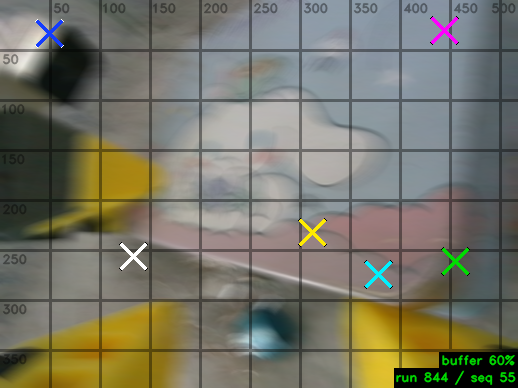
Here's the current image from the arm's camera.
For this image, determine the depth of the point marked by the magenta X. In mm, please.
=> 80
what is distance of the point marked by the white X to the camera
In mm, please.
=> 318
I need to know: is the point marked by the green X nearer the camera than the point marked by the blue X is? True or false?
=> True.
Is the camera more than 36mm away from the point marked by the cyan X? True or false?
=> True.
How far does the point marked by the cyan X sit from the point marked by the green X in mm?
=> 15
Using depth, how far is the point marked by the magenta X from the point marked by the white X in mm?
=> 314
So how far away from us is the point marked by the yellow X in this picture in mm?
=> 86
